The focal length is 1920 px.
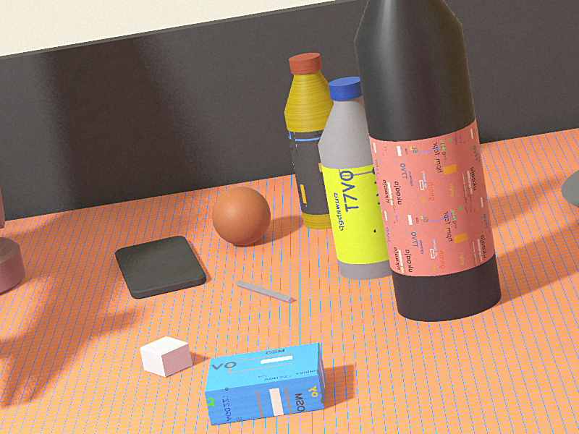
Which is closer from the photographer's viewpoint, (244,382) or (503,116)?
(244,382)

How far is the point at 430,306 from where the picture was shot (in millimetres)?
1571

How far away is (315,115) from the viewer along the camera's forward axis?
6.003ft

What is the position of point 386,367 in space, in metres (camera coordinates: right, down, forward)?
(0.076, 0.117, 1.498)

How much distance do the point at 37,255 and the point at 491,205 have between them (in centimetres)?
46.2

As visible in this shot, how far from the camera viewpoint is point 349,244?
66.82 inches

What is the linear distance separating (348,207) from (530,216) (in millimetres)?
205

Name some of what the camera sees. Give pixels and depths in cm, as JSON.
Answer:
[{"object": "bottle", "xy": [352, 185], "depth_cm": 167.6}, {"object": "phone", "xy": [159, 267], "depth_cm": 181.1}]

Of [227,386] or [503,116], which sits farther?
[503,116]

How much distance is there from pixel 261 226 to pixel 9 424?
406 mm

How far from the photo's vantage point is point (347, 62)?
2.05 m

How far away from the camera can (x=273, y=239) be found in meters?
1.86

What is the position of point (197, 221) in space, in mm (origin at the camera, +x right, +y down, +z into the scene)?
(-94, 5, 1961)

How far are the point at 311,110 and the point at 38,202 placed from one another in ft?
1.32

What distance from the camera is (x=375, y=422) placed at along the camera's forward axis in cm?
139.9

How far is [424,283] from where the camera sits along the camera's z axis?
1.57 metres

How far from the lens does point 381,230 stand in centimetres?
168.9

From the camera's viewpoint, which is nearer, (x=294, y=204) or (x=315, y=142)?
(x=315, y=142)
